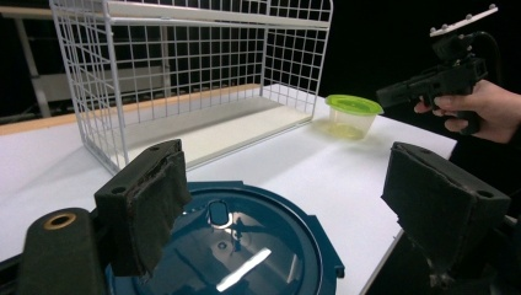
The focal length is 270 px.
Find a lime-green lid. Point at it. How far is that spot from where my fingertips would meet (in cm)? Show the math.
Where the fingertips would meet: pixel (283, 165), depth ≈ 11.4 cm
Lime-green lid: pixel (348, 103), depth ≈ 54.0 cm
Ahead = object depth - fingertip depth = 54.0 - 11.4 = 42.6 cm
Right of the fingertips ≈ 16.8 cm
Down from the fingertips ≈ -9.6 cm
Straight-line distance = √(ahead² + right² + down²) = √(42.6² + 16.8² + (-9.6)²) = 46.8 cm
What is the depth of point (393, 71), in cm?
106.3
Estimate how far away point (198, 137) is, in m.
0.43
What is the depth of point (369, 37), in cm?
113.7
